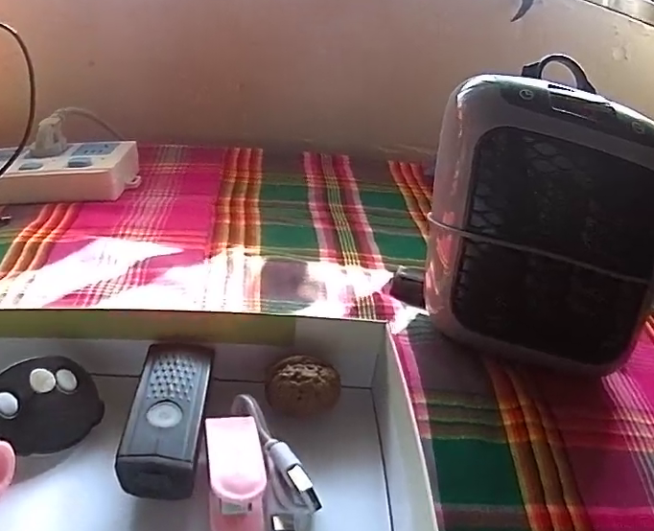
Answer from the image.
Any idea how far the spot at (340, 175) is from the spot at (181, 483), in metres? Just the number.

0.362

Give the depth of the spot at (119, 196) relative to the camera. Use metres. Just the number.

0.426

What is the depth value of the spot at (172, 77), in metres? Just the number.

0.535

